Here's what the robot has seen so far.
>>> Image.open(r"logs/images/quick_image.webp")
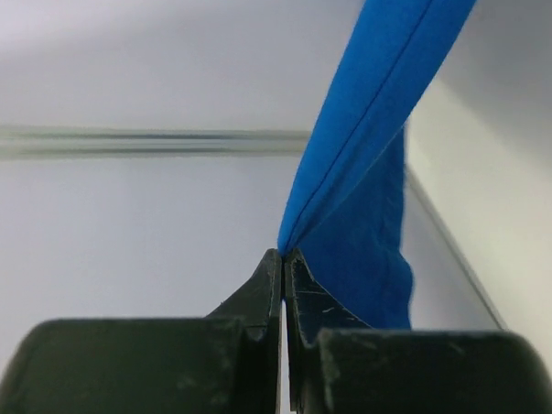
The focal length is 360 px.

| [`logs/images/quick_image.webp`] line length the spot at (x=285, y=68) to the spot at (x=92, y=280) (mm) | 371 |
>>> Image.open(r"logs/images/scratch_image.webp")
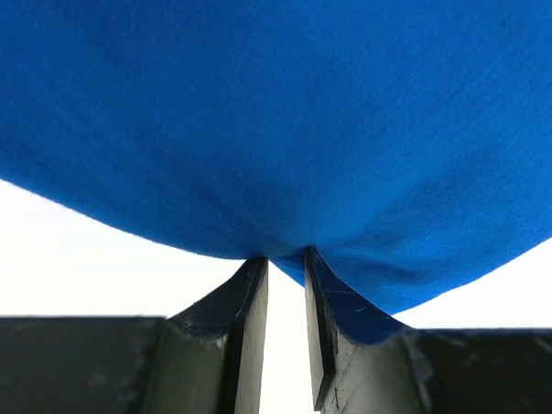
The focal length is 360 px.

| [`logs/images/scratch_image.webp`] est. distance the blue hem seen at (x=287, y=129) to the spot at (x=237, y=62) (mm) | 24 |
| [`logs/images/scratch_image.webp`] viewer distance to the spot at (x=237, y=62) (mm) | 94 |
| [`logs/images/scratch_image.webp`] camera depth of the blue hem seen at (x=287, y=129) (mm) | 106 |
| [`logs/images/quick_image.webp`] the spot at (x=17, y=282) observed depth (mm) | 379 |
